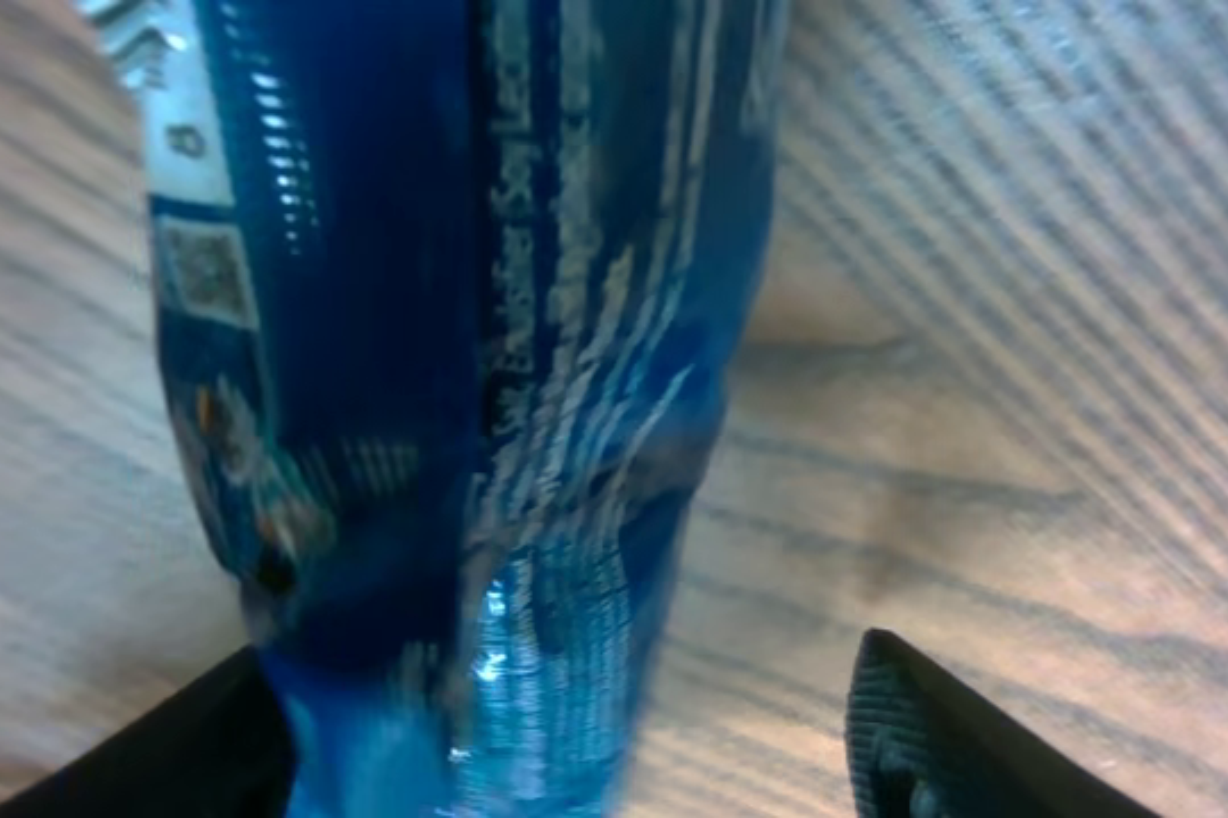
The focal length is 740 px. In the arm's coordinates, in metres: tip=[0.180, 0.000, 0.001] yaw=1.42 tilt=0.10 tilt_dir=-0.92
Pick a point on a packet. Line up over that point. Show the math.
Packet: at (496, 341)
Where the gripper would land: (567, 599)
Error right in the image ≈ -0.004 m
Error up in the image ≈ 0.054 m
Image right, in the arm's axes = (cos(yaw), sin(yaw)) = (cos(1.42), sin(1.42)) = (0.150, 0.989)
Image up, in the arm's axes = (-sin(yaw), cos(yaw)) = (-0.989, 0.150)
Move = error right × image right + error up × image up = -0.004 × (0.150, 0.989) + 0.054 × (-0.989, 0.150) = (-0.054, 0.004) m
Target = tip + move = (0.180, 0.000) + (-0.054, 0.004) = (0.126, 0.004) m
Distance to move = √((-0.054)² + 0.004²) = 0.054 m
Lined up before moving (within 0.02 m)? 0.054 ≥ 0.02, so no
